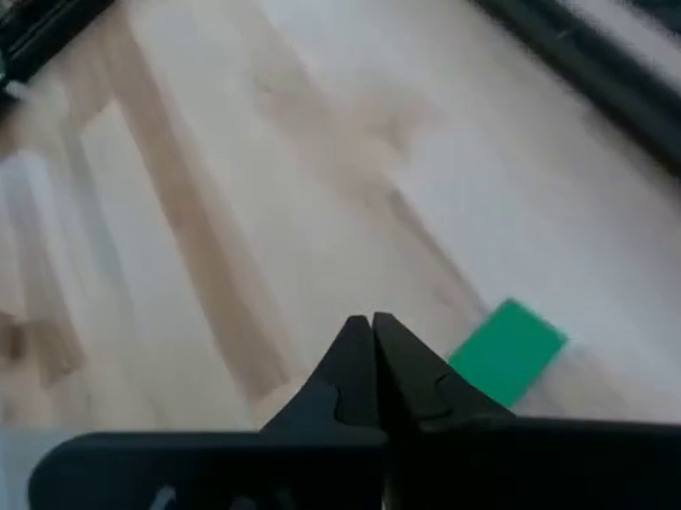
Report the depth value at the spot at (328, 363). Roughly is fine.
78 mm
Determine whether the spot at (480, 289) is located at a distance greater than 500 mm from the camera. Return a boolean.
false
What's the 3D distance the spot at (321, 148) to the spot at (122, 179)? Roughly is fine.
156 mm
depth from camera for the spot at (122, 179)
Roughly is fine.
321 mm
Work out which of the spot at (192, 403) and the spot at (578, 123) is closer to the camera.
the spot at (578, 123)
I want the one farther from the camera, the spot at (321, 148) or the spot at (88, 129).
the spot at (88, 129)
